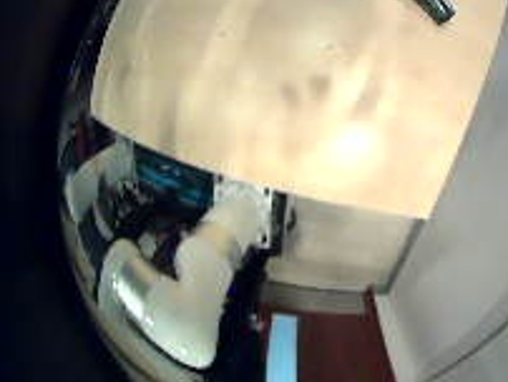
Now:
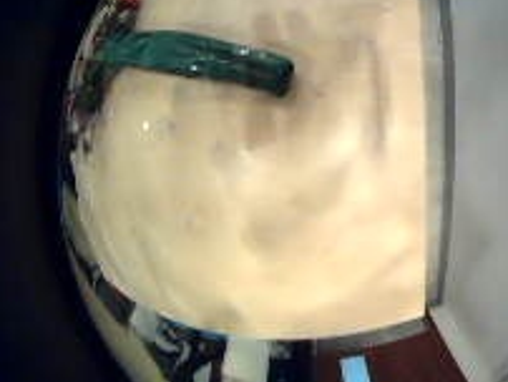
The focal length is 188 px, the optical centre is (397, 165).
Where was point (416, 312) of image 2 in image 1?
[421, 213]
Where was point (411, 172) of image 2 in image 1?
[468, 95]
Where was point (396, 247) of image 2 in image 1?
[442, 136]
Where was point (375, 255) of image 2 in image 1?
[430, 134]
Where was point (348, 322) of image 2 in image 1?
[375, 193]
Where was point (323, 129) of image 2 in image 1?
[444, 50]
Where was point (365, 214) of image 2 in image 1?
[439, 104]
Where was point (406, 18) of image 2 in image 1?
[493, 29]
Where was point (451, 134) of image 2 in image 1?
hidden
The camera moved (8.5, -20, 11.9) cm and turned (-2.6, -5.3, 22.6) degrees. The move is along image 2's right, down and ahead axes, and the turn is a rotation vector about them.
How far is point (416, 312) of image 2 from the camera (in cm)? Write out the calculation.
Match in image 1: (421, 213)
Lens distortion: too large to triangulate
Depth ~ 26.7 cm
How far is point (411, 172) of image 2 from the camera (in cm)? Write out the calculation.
Match in image 1: (468, 95)
Lens distortion: too large to triangulate
Depth ~ 19.1 cm
